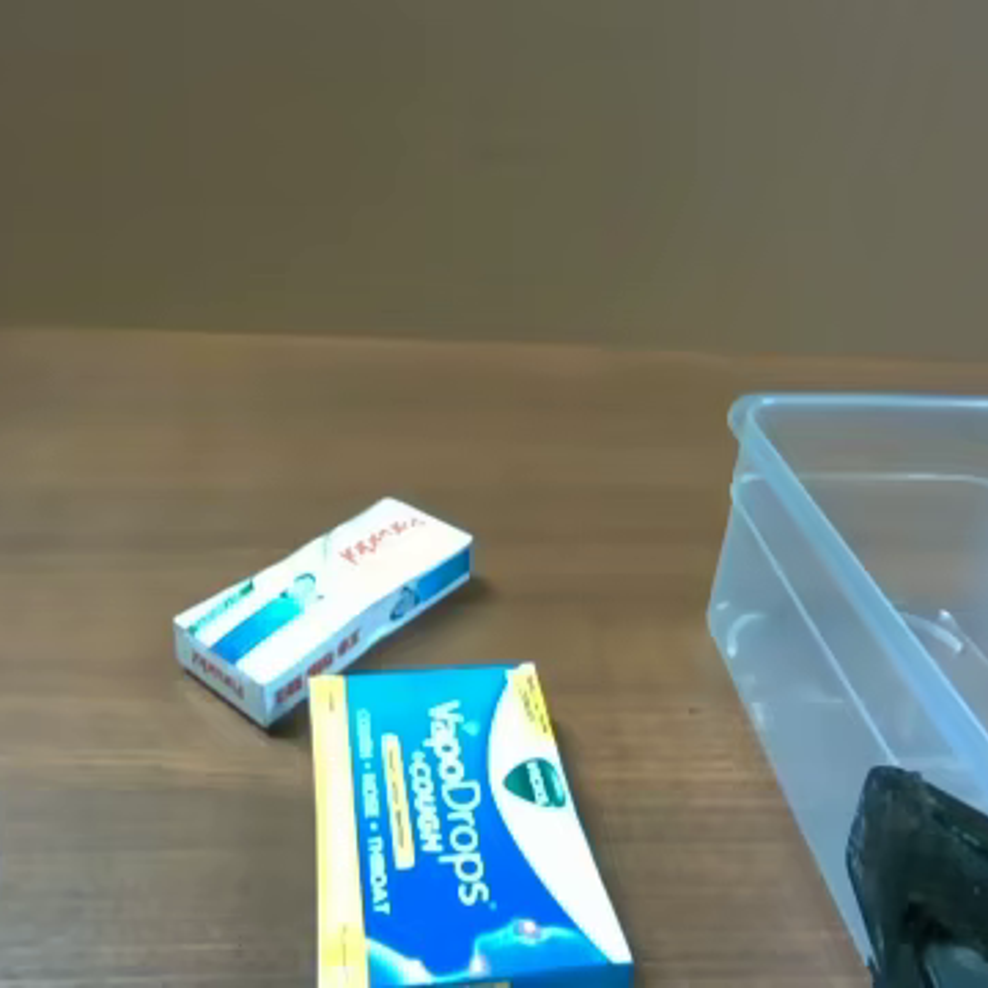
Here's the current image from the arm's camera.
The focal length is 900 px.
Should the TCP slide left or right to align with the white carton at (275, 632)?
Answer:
left
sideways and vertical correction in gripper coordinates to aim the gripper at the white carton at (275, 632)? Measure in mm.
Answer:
left 54, down 114
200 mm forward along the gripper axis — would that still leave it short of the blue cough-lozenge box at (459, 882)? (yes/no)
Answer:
no
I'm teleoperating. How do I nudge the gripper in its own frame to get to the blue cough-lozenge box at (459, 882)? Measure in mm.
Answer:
right 10, down 128, forward 100
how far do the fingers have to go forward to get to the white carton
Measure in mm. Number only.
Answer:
198
